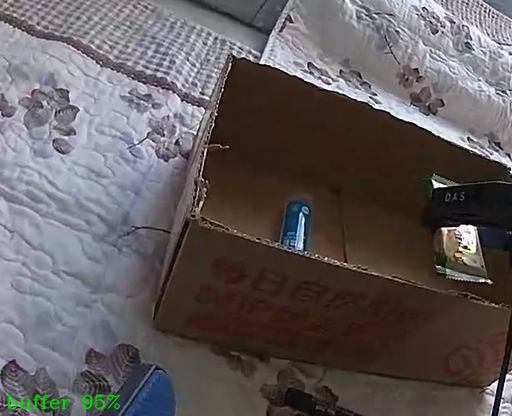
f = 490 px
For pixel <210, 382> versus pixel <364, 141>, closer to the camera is pixel <210, 382>.
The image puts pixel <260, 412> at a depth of 33.0 cm.
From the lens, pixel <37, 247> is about 35.0 cm away.
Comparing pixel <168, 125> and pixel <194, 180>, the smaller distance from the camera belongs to pixel <194, 180>.
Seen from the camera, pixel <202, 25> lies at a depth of 68.2 cm.
